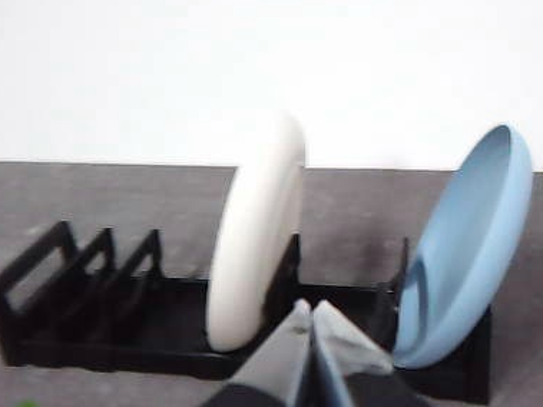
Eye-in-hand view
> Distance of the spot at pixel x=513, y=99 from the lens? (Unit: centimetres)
74.7 centimetres
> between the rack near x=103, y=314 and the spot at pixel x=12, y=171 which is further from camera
the spot at pixel x=12, y=171
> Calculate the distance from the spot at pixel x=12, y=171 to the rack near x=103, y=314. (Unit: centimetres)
46.9 centimetres
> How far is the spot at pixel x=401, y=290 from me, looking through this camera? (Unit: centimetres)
52.4 centimetres
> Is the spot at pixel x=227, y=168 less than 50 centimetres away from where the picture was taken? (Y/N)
N
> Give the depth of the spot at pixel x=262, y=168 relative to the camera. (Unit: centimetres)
41.5 centimetres
